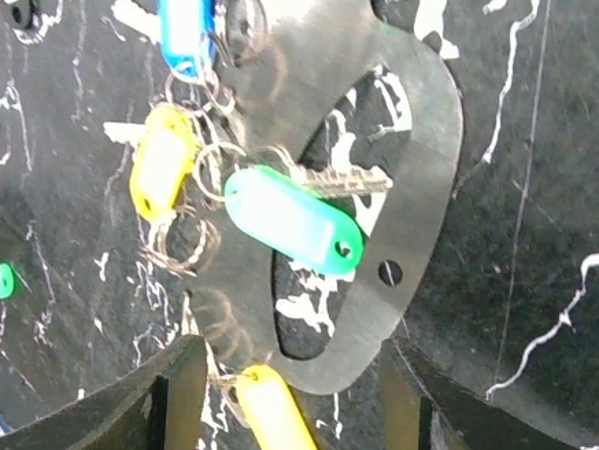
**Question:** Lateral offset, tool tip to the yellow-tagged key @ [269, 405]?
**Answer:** Close to 1.1 cm to the left.

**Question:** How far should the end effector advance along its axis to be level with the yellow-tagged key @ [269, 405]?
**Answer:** 2.2 cm.

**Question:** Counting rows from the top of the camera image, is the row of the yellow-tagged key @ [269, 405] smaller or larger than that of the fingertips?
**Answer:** The row number is larger for the yellow-tagged key @ [269, 405].

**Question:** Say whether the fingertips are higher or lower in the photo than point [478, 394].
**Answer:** The fingertips are higher in the photo.

